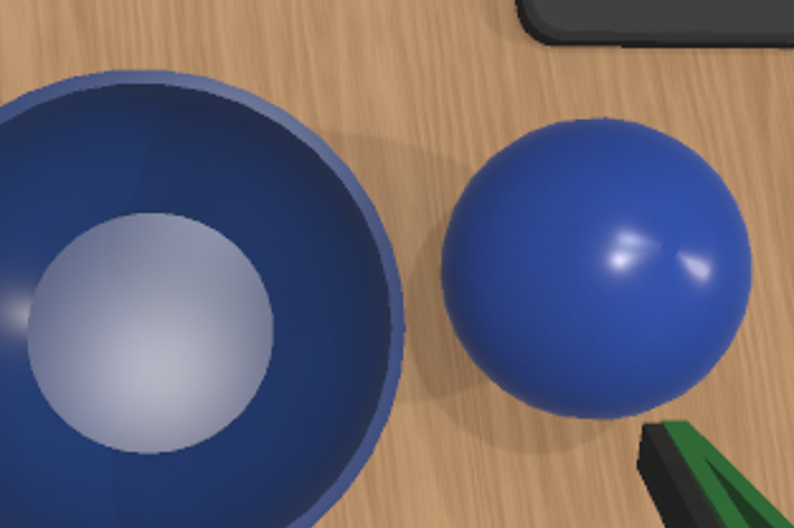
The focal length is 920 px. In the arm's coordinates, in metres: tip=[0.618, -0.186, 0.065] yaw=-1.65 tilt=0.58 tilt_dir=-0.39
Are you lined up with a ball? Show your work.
Ball: at (597, 267)
Where the gripper would land: (217, 419)
Error right in the picture ≈ 0.067 m
Error up in the picture ≈ 0.028 m
Picture right, in the arm's axes = (cos(yaw), sin(yaw)) = (cos(-1.65), sin(-1.65)) = (-0.079, -0.997)
Picture up, in the arm's axes = (-sin(yaw), cos(yaw)) = (0.997, -0.079)
Move = error right × picture right + error up × picture up = 0.067 × (-0.079, -0.997) + 0.028 × (0.997, -0.079) = (0.023, -0.069) m
New position = tip + move = (0.618, -0.186) + (0.023, -0.069) = (0.641, -0.255) m
Distance to move = √(0.023² + (-0.069)²) = 0.073 m
Lined up (within 0.02 m)? 0.073 ≥ 0.02, so no
